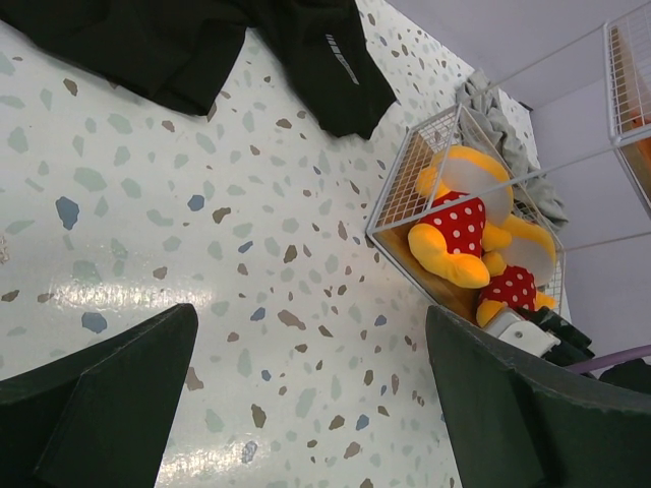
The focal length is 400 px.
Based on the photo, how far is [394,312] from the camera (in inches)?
17.32

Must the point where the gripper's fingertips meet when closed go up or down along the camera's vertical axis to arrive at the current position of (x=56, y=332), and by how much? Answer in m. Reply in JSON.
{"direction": "down", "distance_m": 0.027}

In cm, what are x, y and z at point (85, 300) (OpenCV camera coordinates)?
(-15.7, 3.4, 25.1)

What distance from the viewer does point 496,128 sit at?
64.1 centimetres

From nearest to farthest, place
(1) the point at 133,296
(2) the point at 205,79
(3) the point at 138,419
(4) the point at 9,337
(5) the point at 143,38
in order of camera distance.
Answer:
(3) the point at 138,419
(4) the point at 9,337
(1) the point at 133,296
(5) the point at 143,38
(2) the point at 205,79

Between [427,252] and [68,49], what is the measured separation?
1.147ft

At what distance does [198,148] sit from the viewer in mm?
328

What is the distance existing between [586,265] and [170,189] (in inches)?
32.43

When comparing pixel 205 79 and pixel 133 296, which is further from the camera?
pixel 205 79

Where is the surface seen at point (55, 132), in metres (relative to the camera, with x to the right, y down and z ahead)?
(-0.184, -0.076, 0.261)

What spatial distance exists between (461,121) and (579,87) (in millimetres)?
434

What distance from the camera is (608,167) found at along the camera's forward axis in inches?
31.76

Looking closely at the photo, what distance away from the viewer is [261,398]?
1.032ft

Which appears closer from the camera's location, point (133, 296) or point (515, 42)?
point (133, 296)

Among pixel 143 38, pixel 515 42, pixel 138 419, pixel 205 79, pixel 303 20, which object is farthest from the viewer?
pixel 515 42

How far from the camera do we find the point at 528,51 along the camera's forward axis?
73.7 cm

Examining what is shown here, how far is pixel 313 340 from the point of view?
36.0 cm

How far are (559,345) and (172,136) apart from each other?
0.387 metres

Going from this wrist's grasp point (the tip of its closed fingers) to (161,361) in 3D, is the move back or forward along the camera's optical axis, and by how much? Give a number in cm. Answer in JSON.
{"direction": "back", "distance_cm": 3.2}

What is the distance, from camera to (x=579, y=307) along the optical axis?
80.5cm

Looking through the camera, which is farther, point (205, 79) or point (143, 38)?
point (205, 79)

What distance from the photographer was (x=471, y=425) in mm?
102

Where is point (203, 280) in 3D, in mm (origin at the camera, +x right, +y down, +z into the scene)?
(-99, 25, 306)

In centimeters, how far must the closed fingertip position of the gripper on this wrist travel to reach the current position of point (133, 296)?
17.6

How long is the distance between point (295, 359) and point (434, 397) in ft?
0.660

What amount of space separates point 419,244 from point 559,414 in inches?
14.12

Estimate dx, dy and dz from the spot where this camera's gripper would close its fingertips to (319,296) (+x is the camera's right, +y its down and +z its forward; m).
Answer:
(-0.003, 0.022, 0.228)
